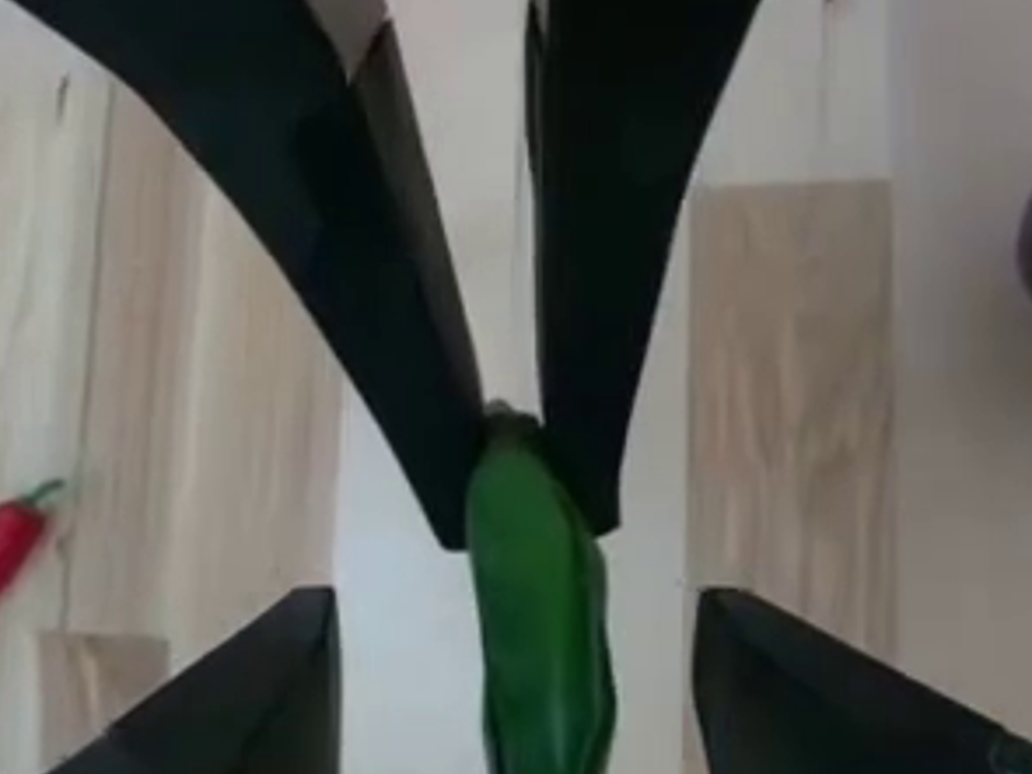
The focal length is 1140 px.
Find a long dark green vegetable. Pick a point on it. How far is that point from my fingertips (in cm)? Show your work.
Where the fingertips would meet: at (518, 648), depth ≈ 11.0 cm
Long dark green vegetable: at (536, 562), depth ≈ 10.8 cm
Forward = object depth − fingertip depth = 10.8 − 11.0 = -0.2 cm
Right of the fingertips ≈ 0.2 cm
Down from the fingertips ≈ -0.8 cm
Distance = √(forward² + right² + down²) = √((-0.2)² + 0.2² + (-0.8)²) = 0.8 cm
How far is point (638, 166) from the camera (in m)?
0.09
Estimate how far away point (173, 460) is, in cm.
30.4
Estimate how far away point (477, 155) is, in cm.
29.4
